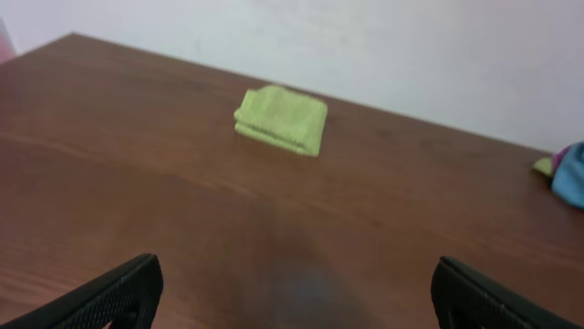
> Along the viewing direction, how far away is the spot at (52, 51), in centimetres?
Approximately 60.0 centimetres.
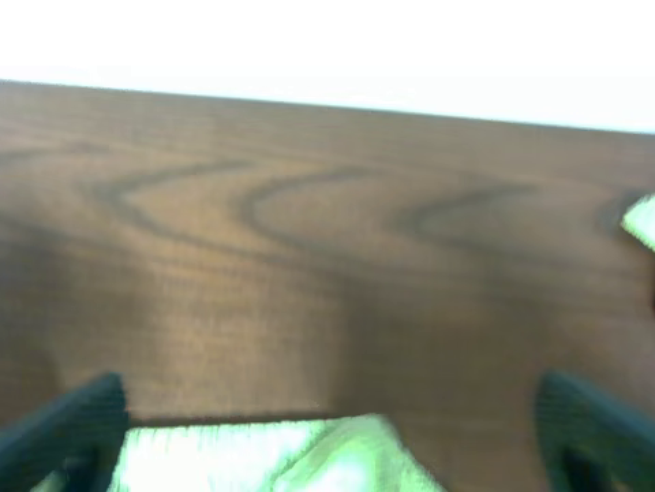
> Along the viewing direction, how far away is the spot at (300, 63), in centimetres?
Approximately 34.3 centimetres.
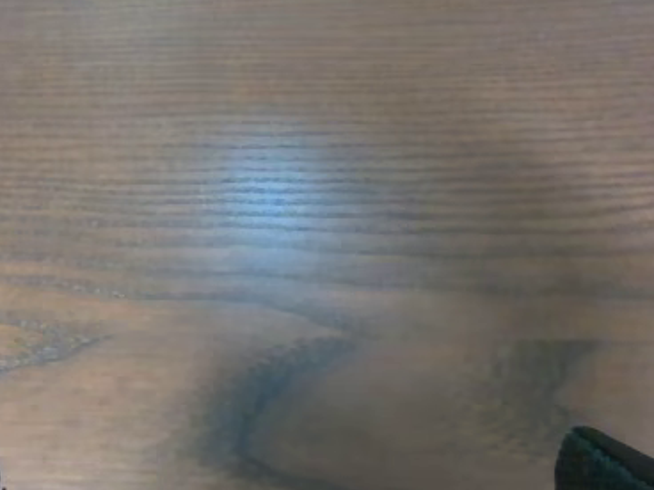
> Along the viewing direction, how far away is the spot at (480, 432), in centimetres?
Approximately 17.6 centimetres.
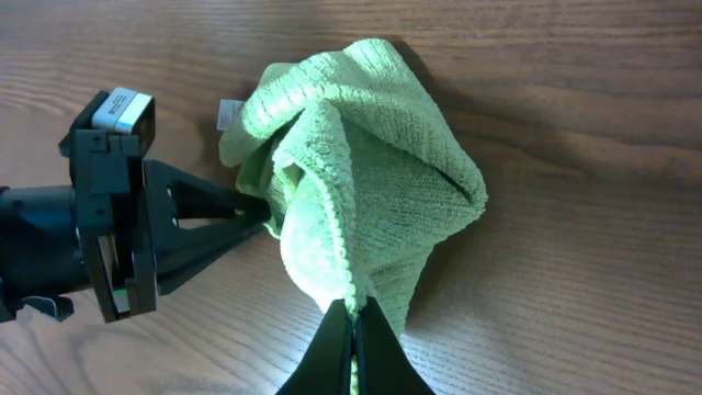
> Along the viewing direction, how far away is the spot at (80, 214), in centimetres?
Approximately 14.9 centimetres.
